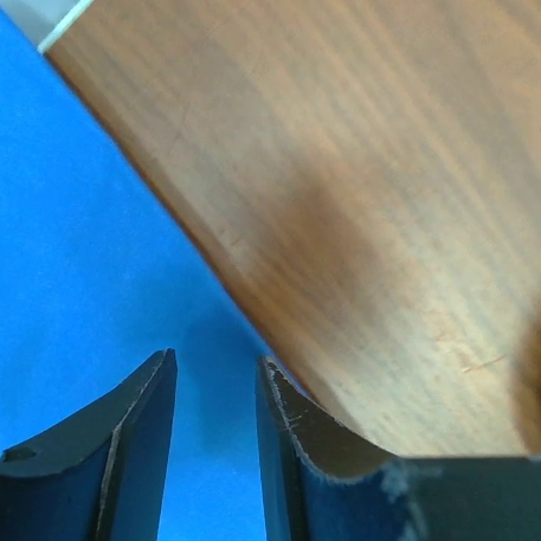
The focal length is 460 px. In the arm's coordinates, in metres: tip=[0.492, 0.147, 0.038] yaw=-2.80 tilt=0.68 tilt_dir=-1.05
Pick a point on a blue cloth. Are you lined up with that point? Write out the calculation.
Blue cloth: pixel (23, 271)
Spot straight below the gripper: (223, 347)
Gap right in the image ≈ -0.073 m
Gap up in the image ≈ 0.026 m
Image right, in the arm's axes = (cos(yaw), sin(yaw)) = (cos(-2.80), sin(-2.80)) = (-0.942, -0.335)
Image up, in the arm's axes = (-sin(yaw), cos(yaw)) = (0.335, -0.942)
Move = gap right × image right + gap up × image up = -0.073 × (-0.942, -0.335) + 0.026 × (0.335, -0.942) = (0.077, 0.000) m
Target = tip + move = (0.492, 0.147) + (0.077, 0.000) = (0.569, 0.147) m
Length of the move = √(0.077² + 0.000²) = 0.077 m
Lined up (within 0.02 m)? 0.077 ≥ 0.02, so no
